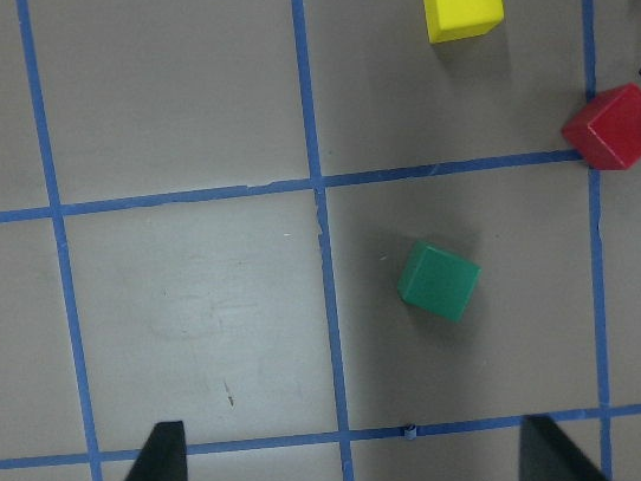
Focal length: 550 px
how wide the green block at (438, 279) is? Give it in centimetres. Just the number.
5.6
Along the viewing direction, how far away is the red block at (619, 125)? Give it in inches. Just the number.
16.8
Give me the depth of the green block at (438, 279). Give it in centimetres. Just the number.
44.2
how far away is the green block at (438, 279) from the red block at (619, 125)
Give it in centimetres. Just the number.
18.4
